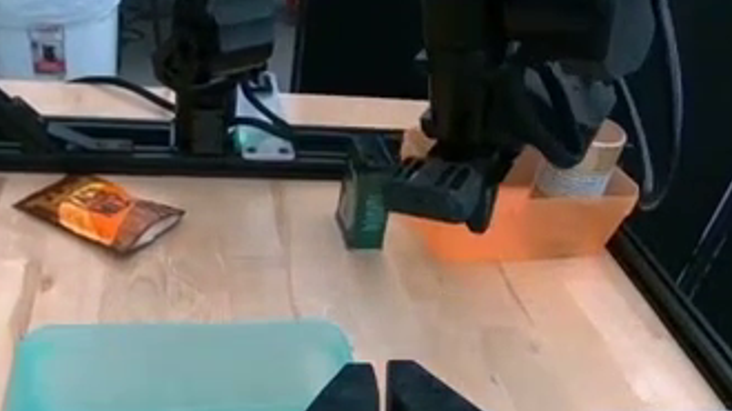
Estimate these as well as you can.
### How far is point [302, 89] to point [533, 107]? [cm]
119.8 cm.

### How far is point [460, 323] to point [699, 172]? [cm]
117.4 cm.

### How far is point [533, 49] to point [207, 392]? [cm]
27.6 cm.

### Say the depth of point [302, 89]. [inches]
63.1 in.

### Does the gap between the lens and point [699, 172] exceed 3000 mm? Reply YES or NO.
NO.

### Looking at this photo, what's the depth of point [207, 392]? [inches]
17.1 in.

